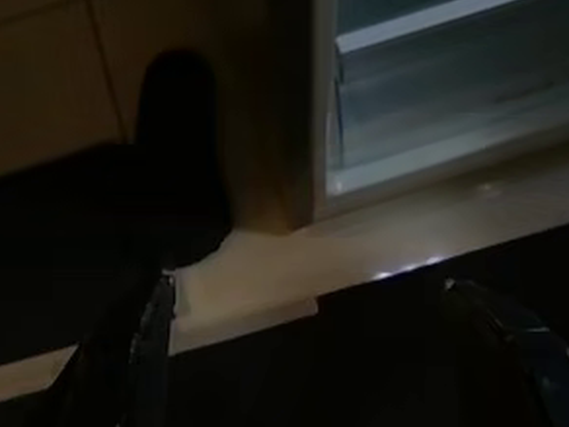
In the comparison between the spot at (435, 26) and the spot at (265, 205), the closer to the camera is the spot at (435, 26).
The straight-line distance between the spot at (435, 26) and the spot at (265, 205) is 347 mm.
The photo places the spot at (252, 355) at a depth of 786 mm.
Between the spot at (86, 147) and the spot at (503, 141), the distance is 433 mm.
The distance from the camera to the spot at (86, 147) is 862 mm.
